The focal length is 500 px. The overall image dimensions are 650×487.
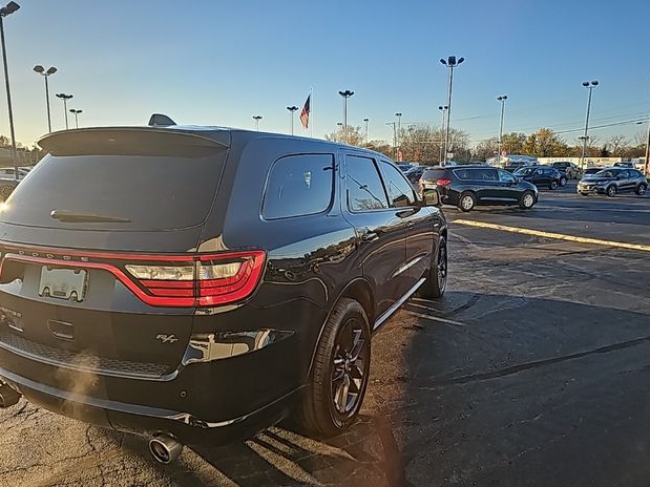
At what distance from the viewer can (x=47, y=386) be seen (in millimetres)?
2347

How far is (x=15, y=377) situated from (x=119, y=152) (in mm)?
1227

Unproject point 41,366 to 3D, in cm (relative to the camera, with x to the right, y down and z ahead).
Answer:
(-132, 57, 235)

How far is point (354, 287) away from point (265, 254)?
1.01 m

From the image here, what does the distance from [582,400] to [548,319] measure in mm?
1916

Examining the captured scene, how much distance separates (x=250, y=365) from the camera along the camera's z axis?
7.29 ft

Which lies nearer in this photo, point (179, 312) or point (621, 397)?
point (179, 312)

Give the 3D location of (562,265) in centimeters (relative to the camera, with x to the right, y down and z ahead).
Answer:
(392, 36, 832)

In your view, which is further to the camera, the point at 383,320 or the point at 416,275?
the point at 416,275

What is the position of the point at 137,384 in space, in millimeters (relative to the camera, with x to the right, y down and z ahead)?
(-799, 600, 2146)

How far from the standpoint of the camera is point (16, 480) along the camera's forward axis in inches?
102

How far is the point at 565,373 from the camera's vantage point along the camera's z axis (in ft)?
12.9

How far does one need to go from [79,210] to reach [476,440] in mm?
2520

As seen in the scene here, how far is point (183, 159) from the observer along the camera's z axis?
2.47 meters

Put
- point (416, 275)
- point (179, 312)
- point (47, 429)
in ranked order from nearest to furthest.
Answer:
point (179, 312), point (47, 429), point (416, 275)

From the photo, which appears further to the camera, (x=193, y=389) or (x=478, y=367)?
(x=478, y=367)

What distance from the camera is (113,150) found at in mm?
2614

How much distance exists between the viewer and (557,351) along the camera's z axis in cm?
440

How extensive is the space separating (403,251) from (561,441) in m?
1.89

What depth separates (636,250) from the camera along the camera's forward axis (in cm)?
972

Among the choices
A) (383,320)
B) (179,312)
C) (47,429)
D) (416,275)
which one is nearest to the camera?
(179,312)

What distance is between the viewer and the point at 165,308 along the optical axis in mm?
2098

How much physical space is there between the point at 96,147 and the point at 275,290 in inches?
49.9
